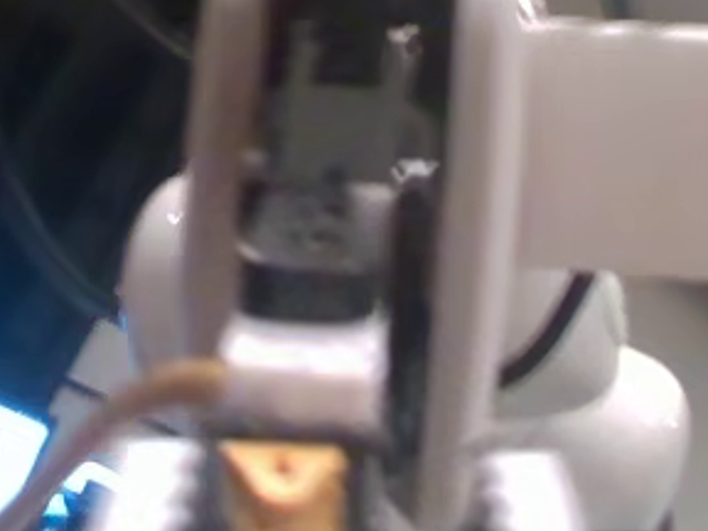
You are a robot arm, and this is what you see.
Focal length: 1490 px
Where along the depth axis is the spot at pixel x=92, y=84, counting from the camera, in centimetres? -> roughly 297.6 centimetres
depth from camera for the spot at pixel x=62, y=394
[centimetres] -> roughly 274.0 centimetres
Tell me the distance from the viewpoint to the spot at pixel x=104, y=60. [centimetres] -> roughly 297.9 centimetres
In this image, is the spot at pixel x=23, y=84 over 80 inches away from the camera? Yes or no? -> yes
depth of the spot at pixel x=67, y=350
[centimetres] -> roughly 282.5 centimetres
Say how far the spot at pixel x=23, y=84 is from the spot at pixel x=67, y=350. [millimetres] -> roughly 525 millimetres
